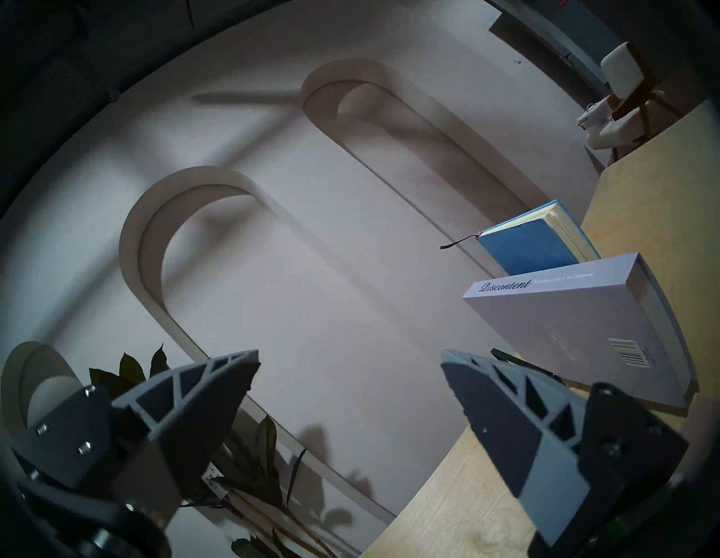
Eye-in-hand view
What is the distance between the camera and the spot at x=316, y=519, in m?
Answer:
1.06 metres
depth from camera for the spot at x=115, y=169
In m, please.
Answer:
1.27 metres
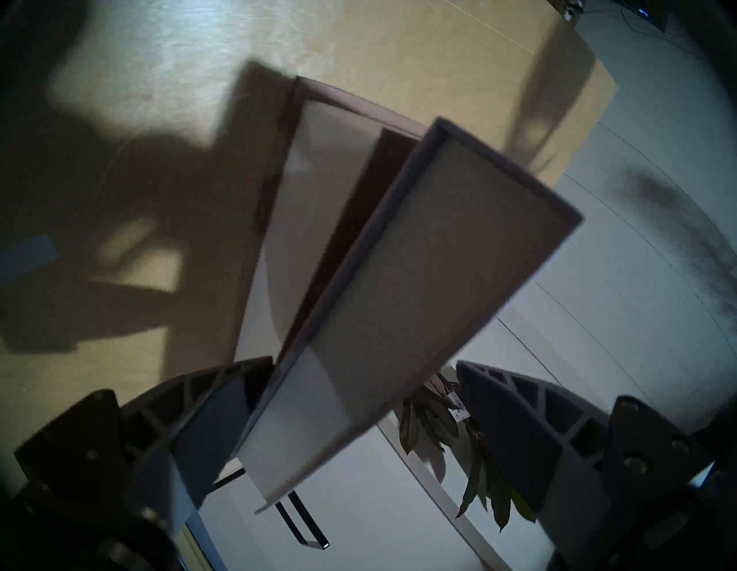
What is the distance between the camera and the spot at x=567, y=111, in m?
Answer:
0.22 metres
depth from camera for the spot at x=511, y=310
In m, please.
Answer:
1.99 metres
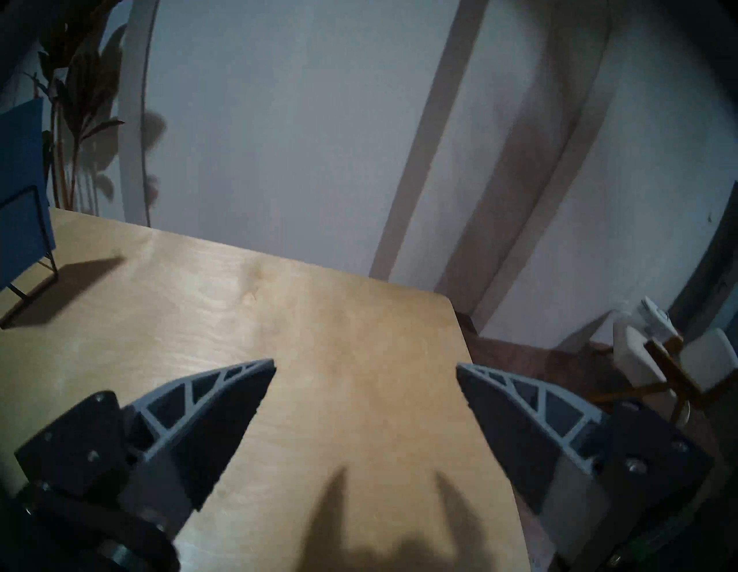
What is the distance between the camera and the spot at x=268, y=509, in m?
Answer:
0.20 metres
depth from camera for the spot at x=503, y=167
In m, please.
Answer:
1.34 metres
